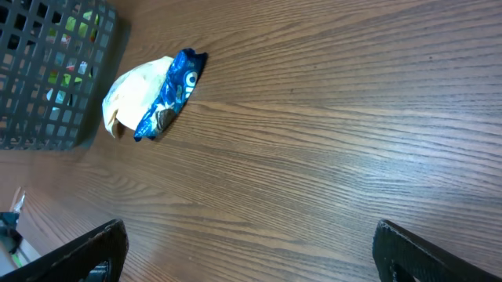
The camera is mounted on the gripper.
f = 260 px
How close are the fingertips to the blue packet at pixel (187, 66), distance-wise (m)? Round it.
0.37
